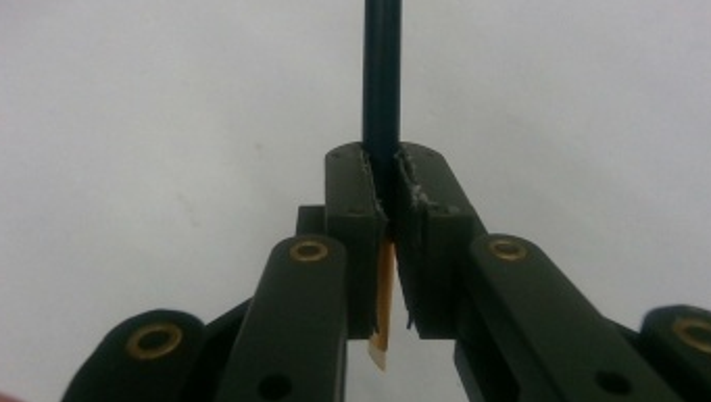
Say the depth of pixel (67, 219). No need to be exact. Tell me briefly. Maybe 6 inches.
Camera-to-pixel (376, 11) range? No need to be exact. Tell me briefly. Estimated at 4 inches.
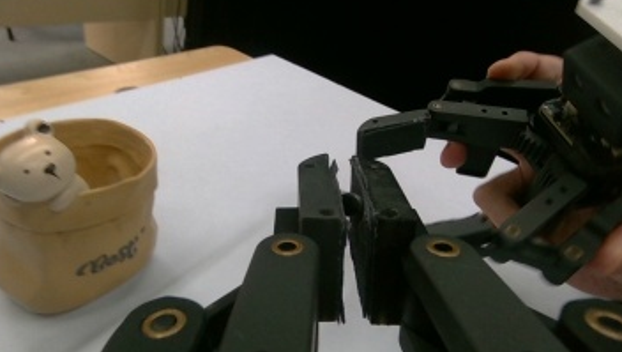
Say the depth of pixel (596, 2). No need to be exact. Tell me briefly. Maybe 6 inches.
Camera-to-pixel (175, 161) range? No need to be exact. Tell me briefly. Estimated at 13 inches.
